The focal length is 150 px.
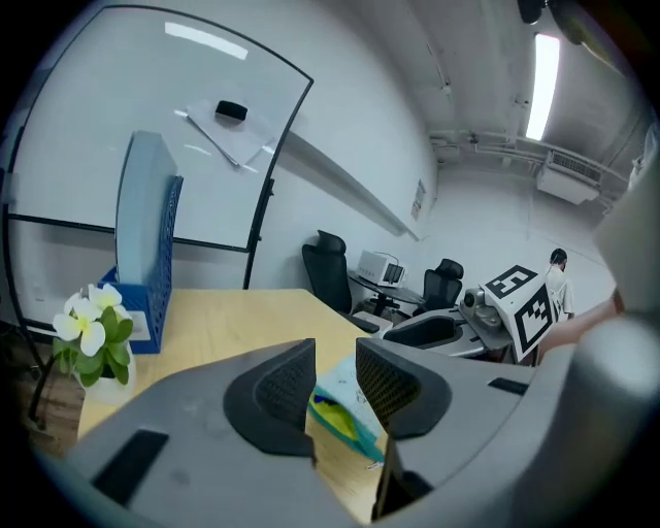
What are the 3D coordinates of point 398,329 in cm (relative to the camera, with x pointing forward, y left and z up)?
(19.1, -8.9, -8.8)

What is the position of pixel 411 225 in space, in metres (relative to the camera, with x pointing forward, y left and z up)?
(2.152, -1.196, 0.579)

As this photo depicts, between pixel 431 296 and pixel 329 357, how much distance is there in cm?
171.6

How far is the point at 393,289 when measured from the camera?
1319 millimetres

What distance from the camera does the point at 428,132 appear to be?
173.9cm

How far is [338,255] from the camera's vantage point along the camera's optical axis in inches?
51.19

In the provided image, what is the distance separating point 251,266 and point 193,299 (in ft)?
1.062

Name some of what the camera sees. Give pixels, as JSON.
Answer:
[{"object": "pouch", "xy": [351, 385]}]

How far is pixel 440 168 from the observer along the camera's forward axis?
245.3 cm

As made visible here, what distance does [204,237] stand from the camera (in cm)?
48.3

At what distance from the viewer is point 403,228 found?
2173 mm

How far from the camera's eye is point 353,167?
1043mm

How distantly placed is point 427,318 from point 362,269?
1.222 m

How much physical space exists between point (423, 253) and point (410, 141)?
6.121 feet

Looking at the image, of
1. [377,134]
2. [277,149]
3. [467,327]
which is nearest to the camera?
[467,327]

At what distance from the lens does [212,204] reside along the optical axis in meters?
0.466

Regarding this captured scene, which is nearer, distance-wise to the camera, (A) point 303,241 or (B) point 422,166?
(A) point 303,241

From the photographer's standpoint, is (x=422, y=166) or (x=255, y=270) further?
(x=422, y=166)
